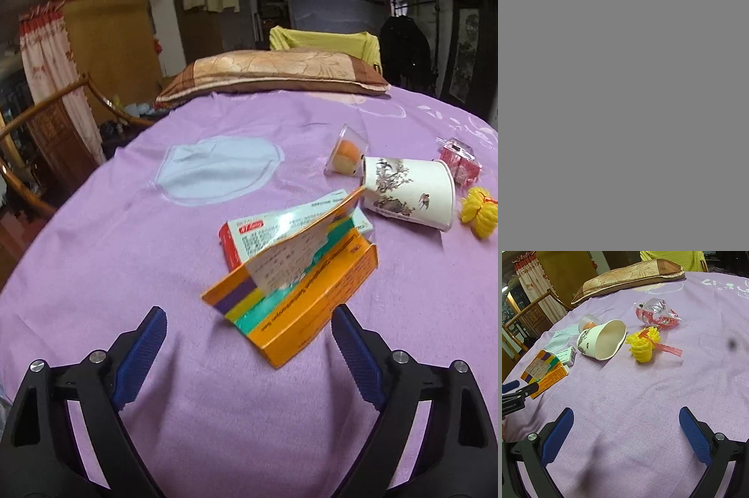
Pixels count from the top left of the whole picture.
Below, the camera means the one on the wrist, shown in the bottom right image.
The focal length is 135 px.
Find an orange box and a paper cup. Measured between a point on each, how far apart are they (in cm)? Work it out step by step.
Orange box: pixel (545, 371), depth ≈ 22.5 cm
Paper cup: pixel (602, 340), depth ≈ 21.6 cm
Gap across the image ≈ 12.6 cm
Depth gap = 22.5 − 21.6 = 0.9 cm
Distance = √(gap across the image² + depth gap²) = √(12.6² + 0.9²) = 12.6 cm
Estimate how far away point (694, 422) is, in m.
0.086
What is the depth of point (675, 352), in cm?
16.7
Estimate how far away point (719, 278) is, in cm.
37.3
